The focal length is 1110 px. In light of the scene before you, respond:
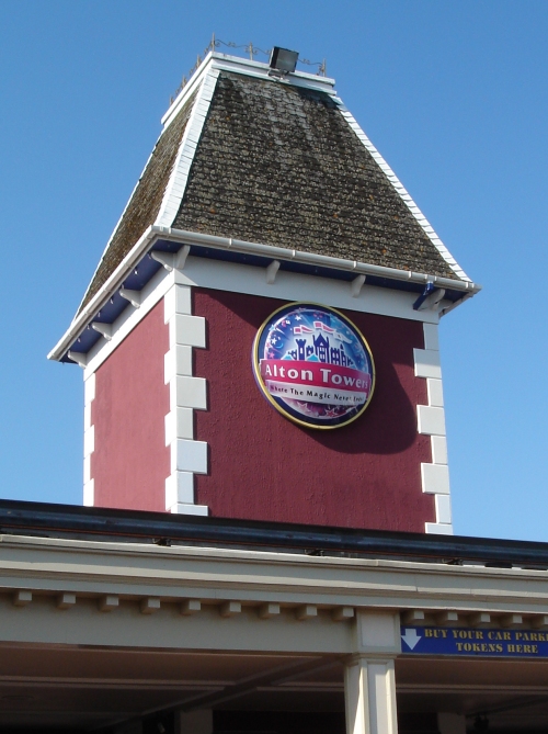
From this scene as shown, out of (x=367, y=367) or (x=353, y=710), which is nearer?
(x=353, y=710)

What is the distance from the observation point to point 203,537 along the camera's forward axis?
916 centimetres

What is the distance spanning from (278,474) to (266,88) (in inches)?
235

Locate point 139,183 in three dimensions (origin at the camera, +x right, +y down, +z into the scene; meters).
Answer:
(-1.96, -2.68, 16.27)

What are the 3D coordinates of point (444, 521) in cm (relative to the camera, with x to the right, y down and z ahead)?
(206, 187, 1342)

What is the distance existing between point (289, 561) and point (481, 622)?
196cm

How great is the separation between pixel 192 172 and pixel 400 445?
14.0 feet

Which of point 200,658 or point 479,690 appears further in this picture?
point 479,690

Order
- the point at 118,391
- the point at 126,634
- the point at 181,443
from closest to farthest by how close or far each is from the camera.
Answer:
the point at 126,634 → the point at 181,443 → the point at 118,391

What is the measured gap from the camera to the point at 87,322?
49.3 feet

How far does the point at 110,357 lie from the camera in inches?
587

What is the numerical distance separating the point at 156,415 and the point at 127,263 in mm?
1908

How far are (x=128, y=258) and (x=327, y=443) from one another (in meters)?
3.26

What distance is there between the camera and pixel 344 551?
9602mm

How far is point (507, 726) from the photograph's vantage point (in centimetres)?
1540

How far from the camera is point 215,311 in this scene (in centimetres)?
1310

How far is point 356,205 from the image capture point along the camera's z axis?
1493cm

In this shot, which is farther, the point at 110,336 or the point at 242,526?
the point at 110,336

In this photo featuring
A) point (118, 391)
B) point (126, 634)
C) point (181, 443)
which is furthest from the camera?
point (118, 391)

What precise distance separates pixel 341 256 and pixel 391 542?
16.7 feet

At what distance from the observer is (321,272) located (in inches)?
542

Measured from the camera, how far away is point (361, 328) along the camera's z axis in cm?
1383

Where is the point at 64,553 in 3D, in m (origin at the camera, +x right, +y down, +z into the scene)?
(-1.54, 1.37, 8.18)
